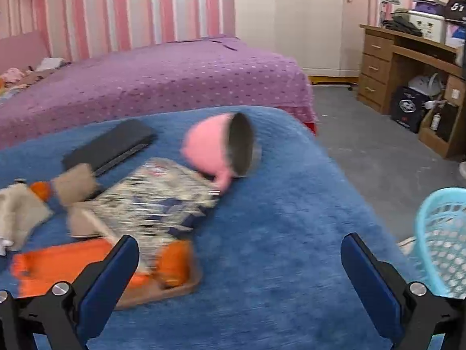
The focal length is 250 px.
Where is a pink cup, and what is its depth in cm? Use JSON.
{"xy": [218, 149], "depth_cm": 26.2}
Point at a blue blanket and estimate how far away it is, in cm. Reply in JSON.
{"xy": [258, 314], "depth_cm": 16.1}
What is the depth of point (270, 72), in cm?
96.3
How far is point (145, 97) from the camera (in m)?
0.896
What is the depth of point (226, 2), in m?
2.281
